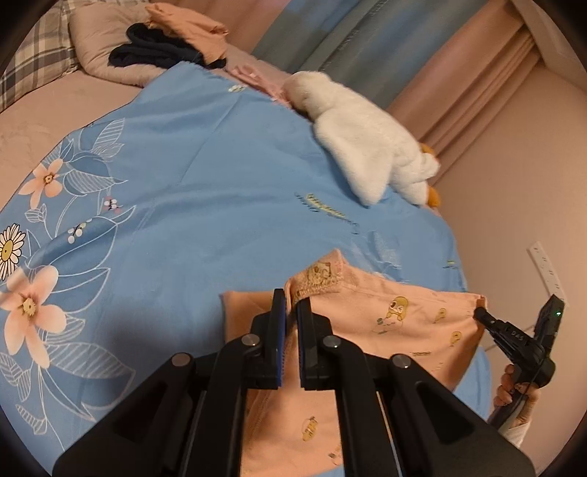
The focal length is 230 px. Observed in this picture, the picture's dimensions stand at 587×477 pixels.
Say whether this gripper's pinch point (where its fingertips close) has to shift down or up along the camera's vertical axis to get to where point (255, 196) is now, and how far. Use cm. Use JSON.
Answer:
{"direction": "up", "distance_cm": 10.3}

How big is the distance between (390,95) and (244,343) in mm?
1432

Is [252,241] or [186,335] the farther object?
[252,241]

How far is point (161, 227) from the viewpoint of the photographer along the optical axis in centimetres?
22.5

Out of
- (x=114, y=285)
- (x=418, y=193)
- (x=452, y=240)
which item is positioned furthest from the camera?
(x=452, y=240)

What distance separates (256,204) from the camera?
337 millimetres

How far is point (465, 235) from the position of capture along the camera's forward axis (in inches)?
44.35

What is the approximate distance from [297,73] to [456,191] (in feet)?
4.447

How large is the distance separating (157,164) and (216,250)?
0.168 m

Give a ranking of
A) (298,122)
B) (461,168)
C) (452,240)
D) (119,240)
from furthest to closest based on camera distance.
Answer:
(461,168), (452,240), (298,122), (119,240)

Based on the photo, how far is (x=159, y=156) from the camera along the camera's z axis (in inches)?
11.28

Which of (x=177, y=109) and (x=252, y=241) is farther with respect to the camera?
(x=177, y=109)

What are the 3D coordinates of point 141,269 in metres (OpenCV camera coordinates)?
(-0.155, 0.030, 0.189)

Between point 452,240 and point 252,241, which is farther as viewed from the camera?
point 452,240

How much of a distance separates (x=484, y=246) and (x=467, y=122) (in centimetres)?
84.9

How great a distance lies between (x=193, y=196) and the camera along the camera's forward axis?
10.31 inches

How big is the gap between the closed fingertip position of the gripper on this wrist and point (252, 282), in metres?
0.139

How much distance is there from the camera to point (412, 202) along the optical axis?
66.6 cm

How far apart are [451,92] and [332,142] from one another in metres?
1.222

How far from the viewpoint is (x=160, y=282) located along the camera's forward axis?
7.70 inches

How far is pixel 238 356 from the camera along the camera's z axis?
0.065m

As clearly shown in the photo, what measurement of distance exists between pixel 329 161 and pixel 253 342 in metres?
0.494

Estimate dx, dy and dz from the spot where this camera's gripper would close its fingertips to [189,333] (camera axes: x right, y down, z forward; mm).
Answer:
(-99, 54, 53)

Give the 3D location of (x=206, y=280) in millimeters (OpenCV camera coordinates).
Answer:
(-95, 44, 228)

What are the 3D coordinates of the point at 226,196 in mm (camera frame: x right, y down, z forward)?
(-95, -61, 301)

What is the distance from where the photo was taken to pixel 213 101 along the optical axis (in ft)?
1.246

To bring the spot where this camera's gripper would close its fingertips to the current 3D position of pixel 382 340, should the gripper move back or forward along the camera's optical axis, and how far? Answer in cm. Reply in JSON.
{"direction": "forward", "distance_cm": 4.6}
